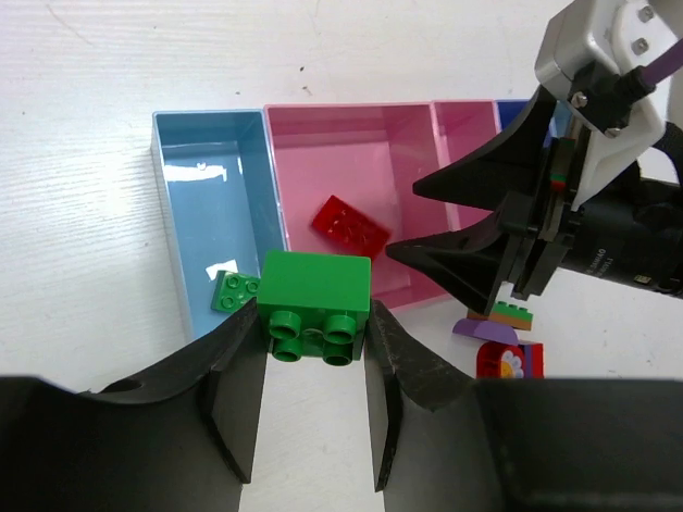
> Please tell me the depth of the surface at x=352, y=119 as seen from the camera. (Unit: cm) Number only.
36.8
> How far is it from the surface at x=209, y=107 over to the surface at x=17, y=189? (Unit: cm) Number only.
15.4
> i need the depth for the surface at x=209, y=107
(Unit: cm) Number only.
35.4
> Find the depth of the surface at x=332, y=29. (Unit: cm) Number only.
40.9
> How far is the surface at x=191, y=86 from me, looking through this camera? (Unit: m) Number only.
0.349
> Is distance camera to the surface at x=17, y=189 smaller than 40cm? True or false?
true
